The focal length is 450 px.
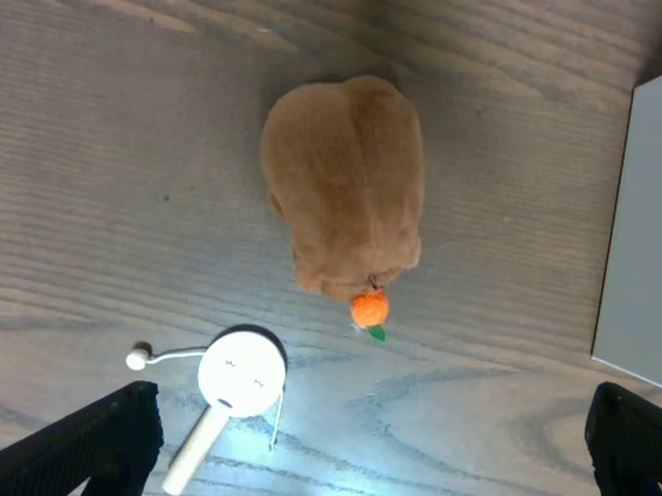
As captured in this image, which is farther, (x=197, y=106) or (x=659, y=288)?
(x=197, y=106)

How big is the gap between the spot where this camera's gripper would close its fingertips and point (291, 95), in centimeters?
16.8

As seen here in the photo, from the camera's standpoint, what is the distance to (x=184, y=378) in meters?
0.280

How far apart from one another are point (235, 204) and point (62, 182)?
3.96 inches

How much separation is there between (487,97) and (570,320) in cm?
15.9

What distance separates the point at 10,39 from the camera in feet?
0.904

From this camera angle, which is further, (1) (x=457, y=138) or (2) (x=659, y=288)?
(1) (x=457, y=138)

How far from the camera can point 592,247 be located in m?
0.288

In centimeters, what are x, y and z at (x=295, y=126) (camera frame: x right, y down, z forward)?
(-1.6, -5.6, 20.8)

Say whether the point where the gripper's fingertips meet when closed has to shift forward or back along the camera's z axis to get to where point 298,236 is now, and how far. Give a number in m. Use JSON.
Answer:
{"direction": "forward", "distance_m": 0.131}

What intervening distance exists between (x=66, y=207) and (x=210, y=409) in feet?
0.483

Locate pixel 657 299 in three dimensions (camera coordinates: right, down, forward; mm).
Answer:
(185, 29, 237)

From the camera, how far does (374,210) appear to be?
202mm

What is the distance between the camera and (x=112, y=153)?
278 mm

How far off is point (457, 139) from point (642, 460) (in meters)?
0.243

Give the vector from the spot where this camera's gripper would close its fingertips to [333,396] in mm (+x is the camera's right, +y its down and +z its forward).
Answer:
(-5, 60, 188)

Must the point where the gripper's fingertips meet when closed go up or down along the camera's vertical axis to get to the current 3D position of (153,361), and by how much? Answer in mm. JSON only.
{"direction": "down", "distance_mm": 35}

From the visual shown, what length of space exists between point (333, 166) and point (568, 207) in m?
0.182

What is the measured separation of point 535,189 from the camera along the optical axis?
0.940 ft

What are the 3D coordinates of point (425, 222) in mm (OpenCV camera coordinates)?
(61, -16, 284)

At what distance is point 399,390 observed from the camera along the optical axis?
11.22 inches

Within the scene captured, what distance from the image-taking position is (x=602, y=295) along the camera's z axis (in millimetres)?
288

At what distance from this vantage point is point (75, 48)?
0.277 metres

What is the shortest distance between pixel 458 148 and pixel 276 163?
0.130 meters
